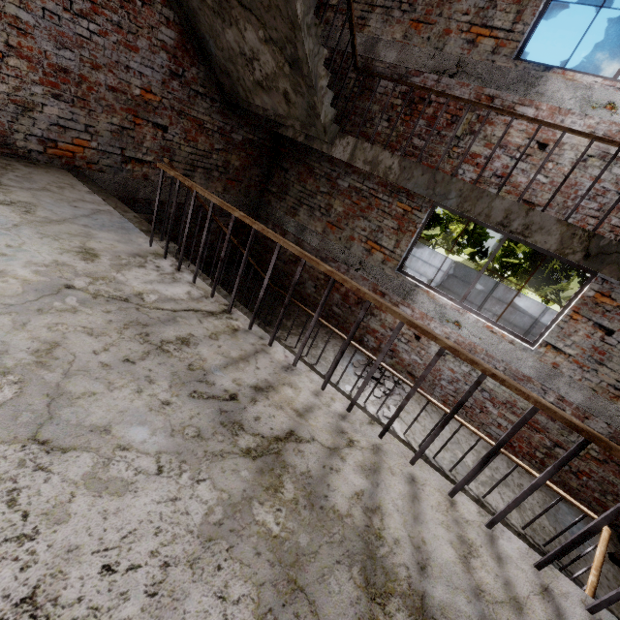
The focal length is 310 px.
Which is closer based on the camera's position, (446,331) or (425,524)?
(425,524)

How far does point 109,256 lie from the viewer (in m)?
2.74

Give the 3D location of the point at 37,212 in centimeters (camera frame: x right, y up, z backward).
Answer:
(-255, 91, -290)

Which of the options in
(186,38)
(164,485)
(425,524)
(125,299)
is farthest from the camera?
(186,38)

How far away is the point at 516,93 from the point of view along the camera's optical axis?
14.9 ft

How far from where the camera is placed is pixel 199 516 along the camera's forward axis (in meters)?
1.28

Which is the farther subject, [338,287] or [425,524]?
[338,287]

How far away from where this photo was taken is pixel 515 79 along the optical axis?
178 inches

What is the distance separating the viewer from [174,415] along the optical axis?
5.39 ft

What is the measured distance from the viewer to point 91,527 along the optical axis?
112cm

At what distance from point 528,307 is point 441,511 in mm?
20668

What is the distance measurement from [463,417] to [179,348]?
5.50m

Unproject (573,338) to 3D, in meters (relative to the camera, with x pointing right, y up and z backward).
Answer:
(3.97, -0.43, -4.66)

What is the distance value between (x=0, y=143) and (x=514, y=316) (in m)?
22.3

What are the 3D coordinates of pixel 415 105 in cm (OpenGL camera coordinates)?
(179, 350, -529)

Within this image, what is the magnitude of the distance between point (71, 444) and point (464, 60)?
6601 millimetres

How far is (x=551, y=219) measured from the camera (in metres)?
3.33

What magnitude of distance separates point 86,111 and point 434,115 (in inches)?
204

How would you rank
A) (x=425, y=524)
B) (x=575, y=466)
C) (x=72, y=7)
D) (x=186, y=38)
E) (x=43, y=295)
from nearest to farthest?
(x=425, y=524), (x=43, y=295), (x=72, y=7), (x=186, y=38), (x=575, y=466)

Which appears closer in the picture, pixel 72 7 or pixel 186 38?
pixel 72 7

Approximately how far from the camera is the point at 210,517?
4.25ft

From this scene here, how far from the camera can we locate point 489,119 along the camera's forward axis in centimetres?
477

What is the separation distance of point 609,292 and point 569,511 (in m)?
3.39
